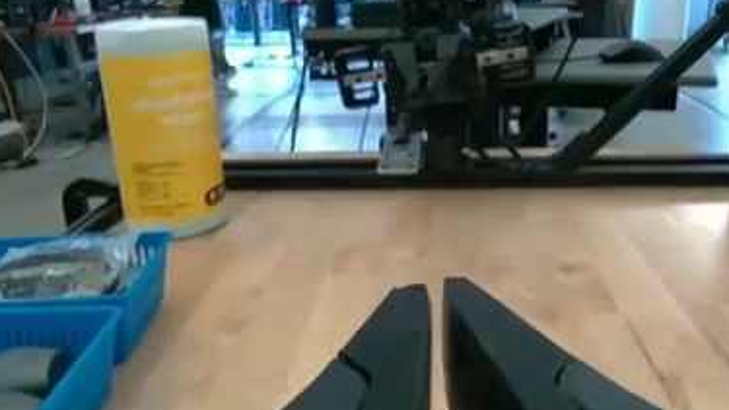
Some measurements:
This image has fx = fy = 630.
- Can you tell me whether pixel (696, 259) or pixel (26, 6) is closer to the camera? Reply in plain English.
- Pixel (696, 259), I think.
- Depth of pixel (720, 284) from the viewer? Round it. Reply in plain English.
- Roughly 0.50 meters.
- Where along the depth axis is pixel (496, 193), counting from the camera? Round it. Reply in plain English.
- 0.73 meters from the camera.
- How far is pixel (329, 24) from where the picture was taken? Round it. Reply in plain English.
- Pixel (329, 24) sits about 1.35 meters away.
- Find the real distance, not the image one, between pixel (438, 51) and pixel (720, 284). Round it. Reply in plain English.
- Somewhere around 0.30 meters.
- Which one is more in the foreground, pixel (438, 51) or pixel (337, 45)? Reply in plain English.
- Going with pixel (438, 51).
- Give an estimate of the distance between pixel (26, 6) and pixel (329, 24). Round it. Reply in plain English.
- About 3.87 meters.
